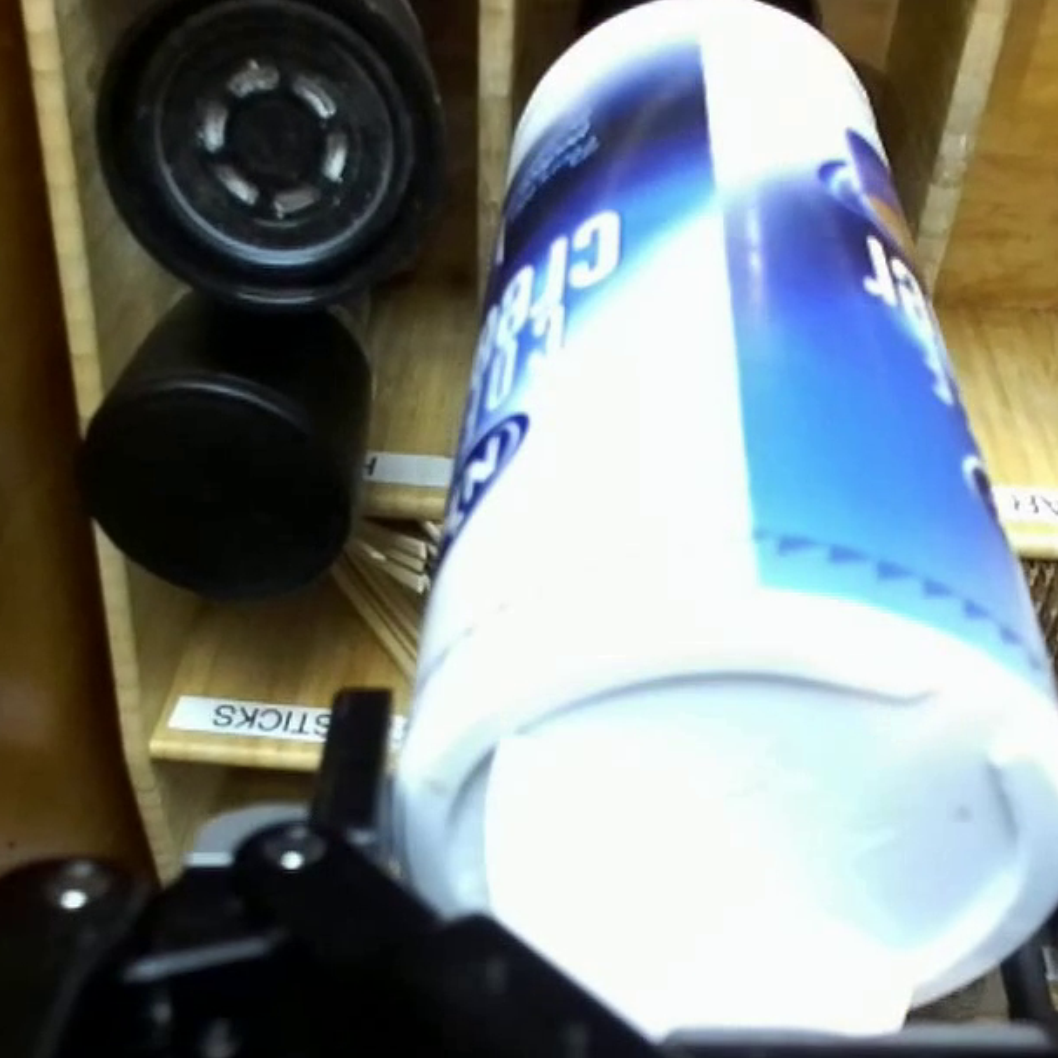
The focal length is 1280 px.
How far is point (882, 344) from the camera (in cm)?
16.2
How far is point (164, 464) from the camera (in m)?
0.263
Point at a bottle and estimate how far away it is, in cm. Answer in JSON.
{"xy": [739, 773], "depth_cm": 13.4}
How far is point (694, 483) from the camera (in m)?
0.138
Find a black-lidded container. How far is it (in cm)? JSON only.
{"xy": [267, 128], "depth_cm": 22.4}
